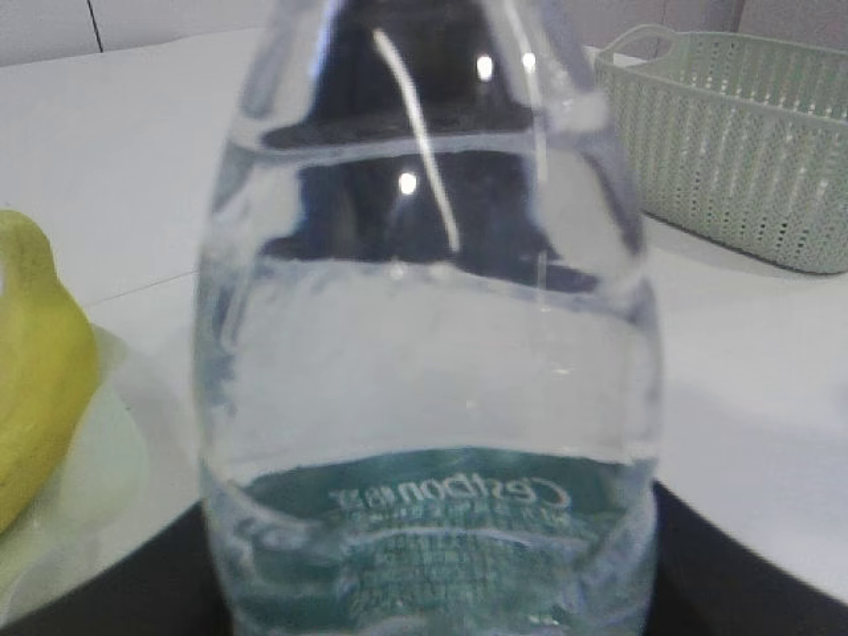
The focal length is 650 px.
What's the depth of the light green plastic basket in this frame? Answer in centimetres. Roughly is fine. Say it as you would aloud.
thirty-six centimetres
